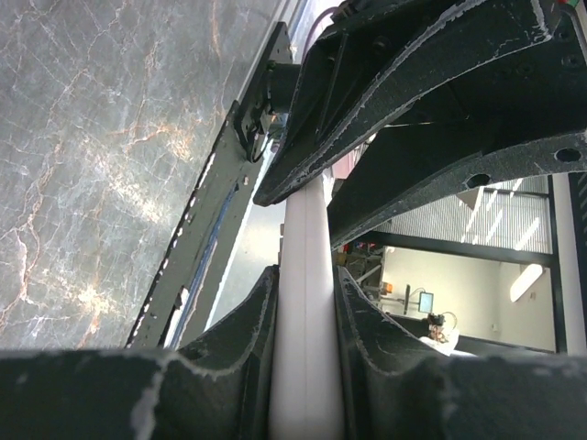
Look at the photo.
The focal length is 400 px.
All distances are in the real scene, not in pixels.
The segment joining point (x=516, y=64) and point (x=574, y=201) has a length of 505 cm.
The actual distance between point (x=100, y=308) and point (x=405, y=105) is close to 25 cm.
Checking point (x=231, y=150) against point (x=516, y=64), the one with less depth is point (x=516, y=64).
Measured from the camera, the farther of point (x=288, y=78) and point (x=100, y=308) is point (x=288, y=78).
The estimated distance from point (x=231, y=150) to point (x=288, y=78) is 13 cm.
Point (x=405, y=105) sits 14 cm from the camera.
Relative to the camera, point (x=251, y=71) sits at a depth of 48 cm.
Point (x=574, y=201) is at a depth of 418 cm.
